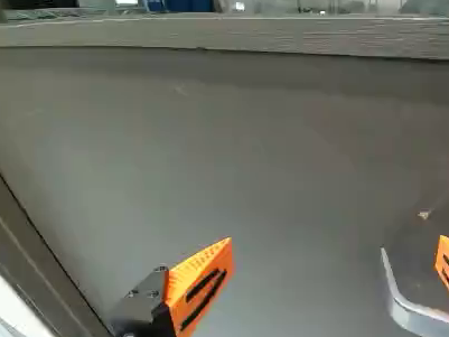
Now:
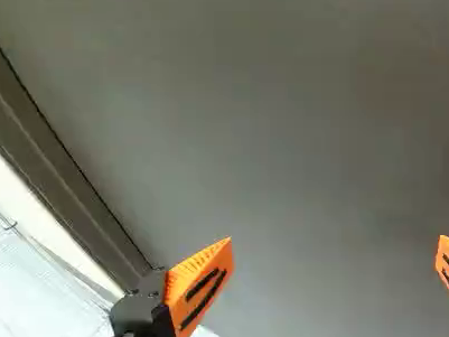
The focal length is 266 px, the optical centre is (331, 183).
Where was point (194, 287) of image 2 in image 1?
on the gripper
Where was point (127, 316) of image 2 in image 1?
on the gripper
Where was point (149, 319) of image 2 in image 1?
on the gripper
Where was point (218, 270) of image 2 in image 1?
on the gripper
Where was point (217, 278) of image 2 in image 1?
on the gripper
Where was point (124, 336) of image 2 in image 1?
on the gripper
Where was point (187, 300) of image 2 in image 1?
on the gripper
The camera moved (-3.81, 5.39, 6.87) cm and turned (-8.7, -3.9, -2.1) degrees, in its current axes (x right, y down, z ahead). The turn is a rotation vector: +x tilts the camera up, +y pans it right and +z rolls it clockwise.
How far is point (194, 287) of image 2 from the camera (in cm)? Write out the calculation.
Match in image 1: it moves with the camera, so can't triangulate
Depth by eye ≈ 13.5 cm
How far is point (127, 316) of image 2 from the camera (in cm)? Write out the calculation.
Match in image 1: it moves with the camera, so can't triangulate
Depth by eye ≈ 10.5 cm
